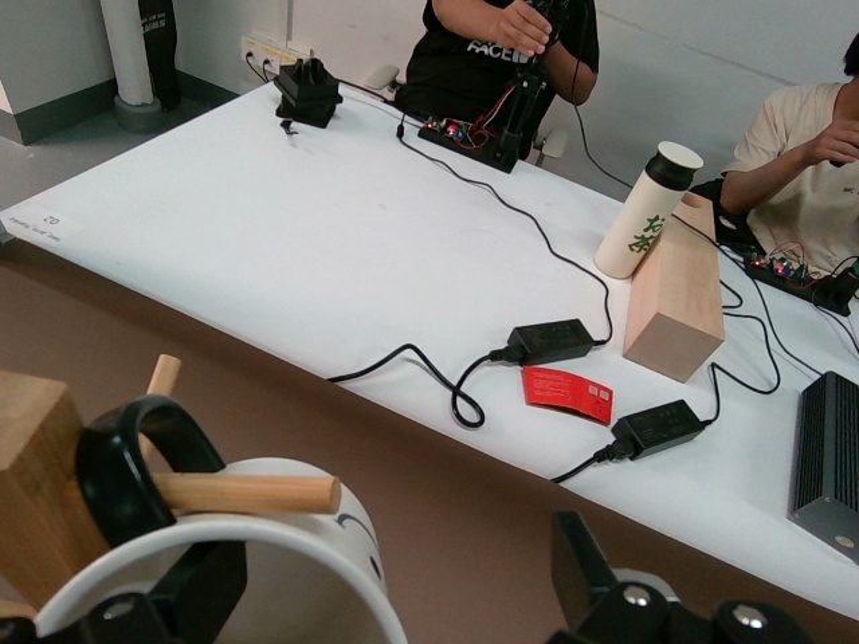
(1) If I put my fingers on the left side of the wooden block at column 675, row 322, from the camera's view, are they between the wooden block at column 675, row 322 and the cup?
Solution: yes
(2) Would the bottle at column 663, row 181 have to move leftward in the image to sit directly above or below the cup?
Solution: yes
(3) Treating the image as a 2D array with row 0 at the bottom, is the wooden block at column 675, row 322 in a higher-numbered row than the cup?
Solution: yes
(4) Hit the bottle at column 663, row 181 sideways toward the nearest side edge of the frame. Which way is that, right or left?
Solution: right
(5) Viewing this photo on a small screen that starts at the top and scrolls down, which of the cup or the bottle at column 663, row 181 comes into view last?
Solution: the cup
